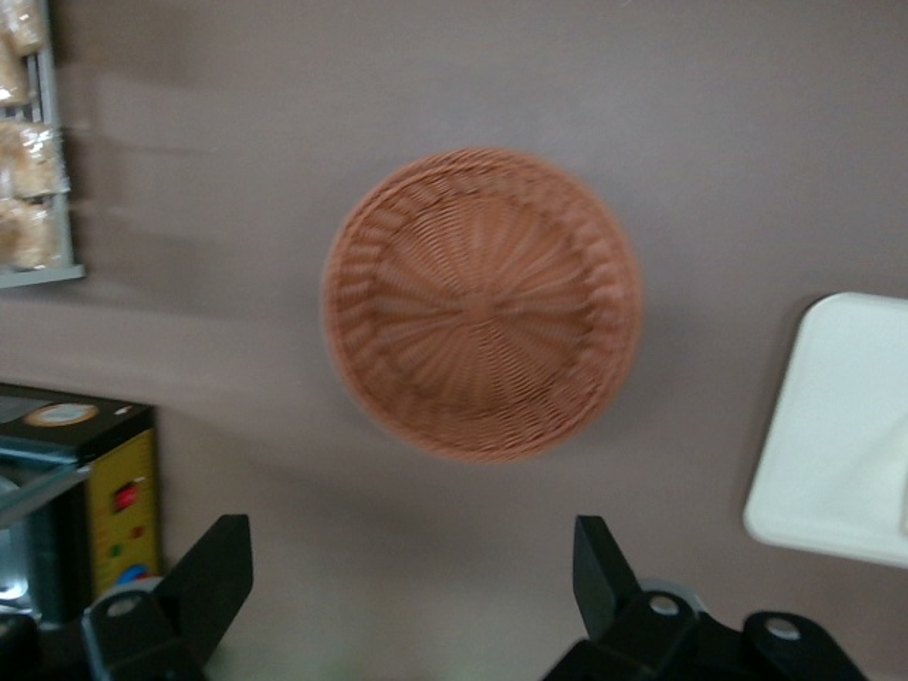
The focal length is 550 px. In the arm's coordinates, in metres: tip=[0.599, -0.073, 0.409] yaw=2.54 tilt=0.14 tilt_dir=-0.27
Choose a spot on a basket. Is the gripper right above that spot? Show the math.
Basket: at (483, 304)
Where the gripper would land: (496, 316)
Offset right in the picture ~ -0.013 m
Offset up in the picture ~ 0.013 m
Picture right, in the arm's axes = (cos(yaw), sin(yaw)) = (cos(2.54), sin(2.54)) = (-0.824, 0.566)
Picture up, in the arm's axes = (-sin(yaw), cos(yaw)) = (-0.566, -0.824)
Move = offset right * picture right + offset up * picture up = -0.013 * (-0.824, 0.566) + 0.013 * (-0.566, -0.824) = (0.003, -0.018) m
Goal = tip + move = (0.599, -0.073) + (0.003, -0.018) = (0.602, -0.091) m
Distance to move = sqrt(0.003**2 + (-0.018)**2) = 0.018 m
Lined up (within 0.02 m)? 0.018 < 0.02, so yes
